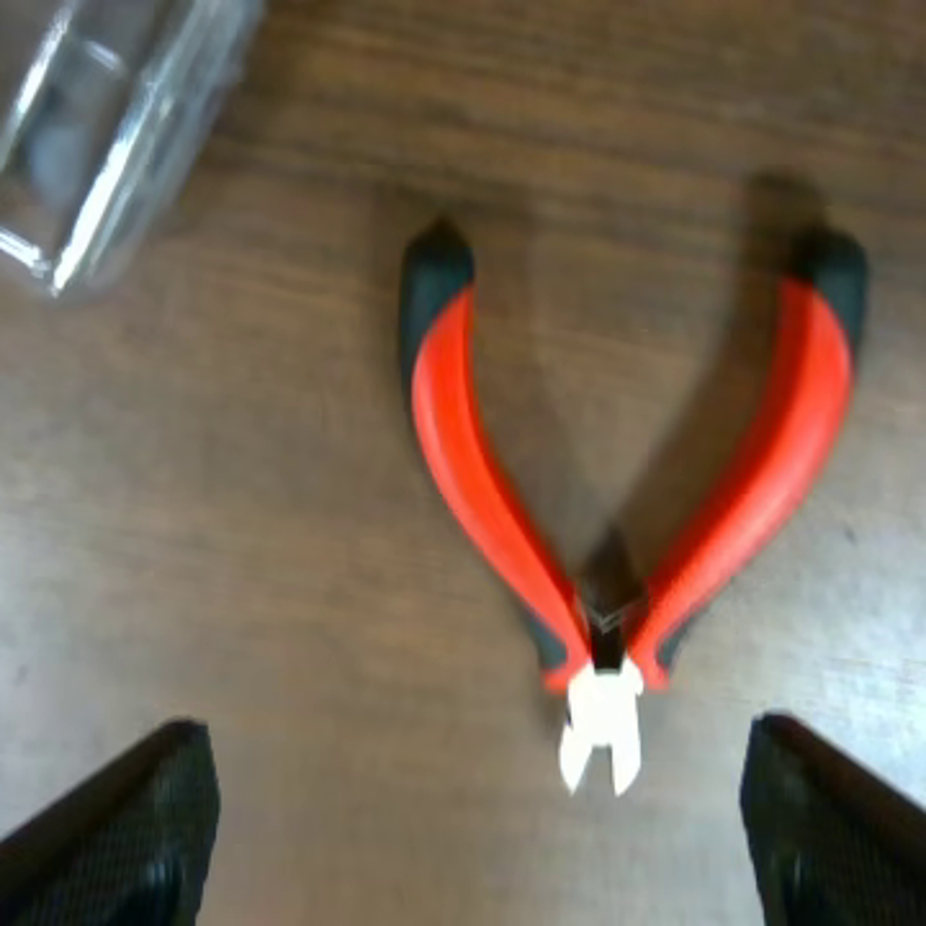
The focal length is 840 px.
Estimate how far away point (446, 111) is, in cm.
12.2
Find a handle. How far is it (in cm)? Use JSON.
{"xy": [435, 299], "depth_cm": 12.1}
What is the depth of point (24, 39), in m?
0.118
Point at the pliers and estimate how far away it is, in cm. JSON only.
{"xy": [783, 451], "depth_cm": 13.1}
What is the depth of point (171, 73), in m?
0.114
